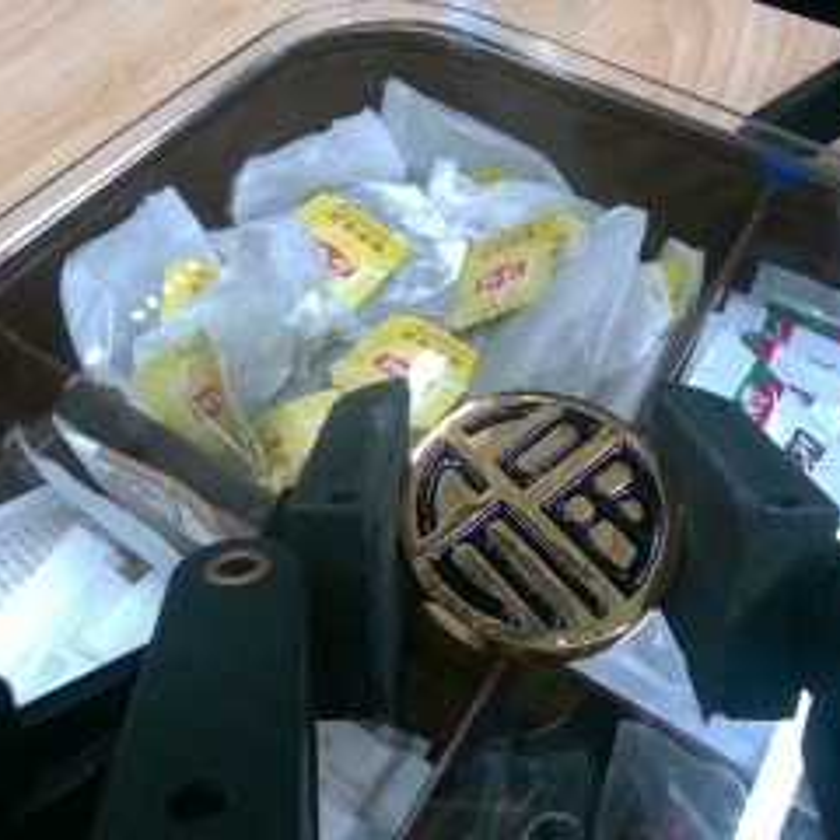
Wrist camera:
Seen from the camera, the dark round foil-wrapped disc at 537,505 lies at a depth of 9 cm.
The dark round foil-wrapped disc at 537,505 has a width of 3 cm.
